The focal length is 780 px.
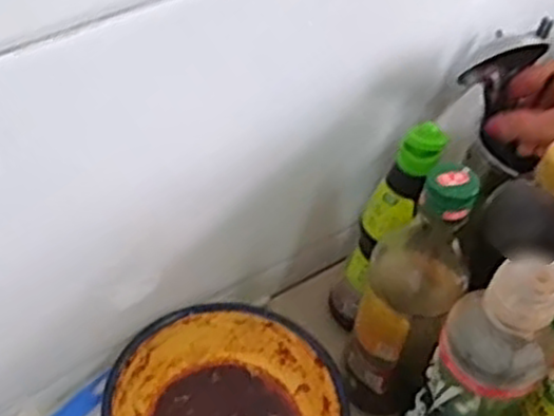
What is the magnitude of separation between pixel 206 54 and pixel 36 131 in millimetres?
161

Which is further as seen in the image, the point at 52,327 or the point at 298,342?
the point at 52,327

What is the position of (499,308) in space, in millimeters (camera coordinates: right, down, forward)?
(127, 58, 460)

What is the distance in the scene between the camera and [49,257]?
2.232ft

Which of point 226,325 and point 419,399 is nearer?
point 419,399

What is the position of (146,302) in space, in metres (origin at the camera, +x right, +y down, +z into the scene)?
(-0.117, 0.084, 0.686)

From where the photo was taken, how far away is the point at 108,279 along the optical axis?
68.9 centimetres

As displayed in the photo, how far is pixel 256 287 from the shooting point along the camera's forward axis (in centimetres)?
71.1

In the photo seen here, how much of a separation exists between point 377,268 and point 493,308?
10.4 centimetres

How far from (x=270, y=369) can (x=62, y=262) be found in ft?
0.688

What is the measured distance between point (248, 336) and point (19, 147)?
0.840 feet

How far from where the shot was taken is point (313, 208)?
666 millimetres

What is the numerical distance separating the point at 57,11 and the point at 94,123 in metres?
1.171

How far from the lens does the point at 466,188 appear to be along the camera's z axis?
1.583ft

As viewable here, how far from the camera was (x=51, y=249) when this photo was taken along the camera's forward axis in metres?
0.680

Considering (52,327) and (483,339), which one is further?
(52,327)

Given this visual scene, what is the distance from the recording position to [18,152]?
2.179 feet

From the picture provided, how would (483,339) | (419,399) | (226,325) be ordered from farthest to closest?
1. (226,325)
2. (419,399)
3. (483,339)

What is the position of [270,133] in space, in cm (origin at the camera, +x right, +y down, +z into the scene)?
(-0.6, -6.2, 65.6)

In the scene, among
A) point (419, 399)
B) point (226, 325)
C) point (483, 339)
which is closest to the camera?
point (483, 339)

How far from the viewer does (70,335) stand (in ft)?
2.219

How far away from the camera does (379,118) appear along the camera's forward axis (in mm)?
633

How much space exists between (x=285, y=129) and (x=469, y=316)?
225 mm
